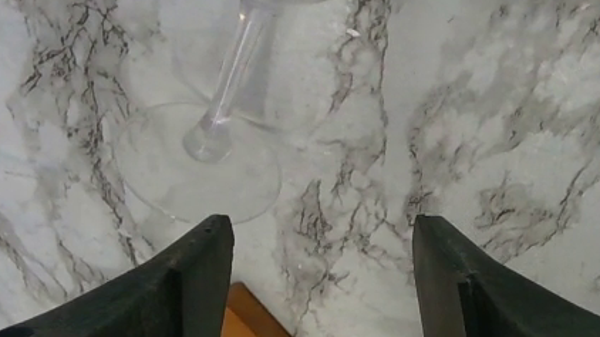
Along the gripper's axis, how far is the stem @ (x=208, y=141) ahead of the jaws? ~0.098 m
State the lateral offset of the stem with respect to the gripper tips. 0.059 m left
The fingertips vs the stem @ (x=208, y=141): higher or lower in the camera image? lower
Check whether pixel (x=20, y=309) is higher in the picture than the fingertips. no
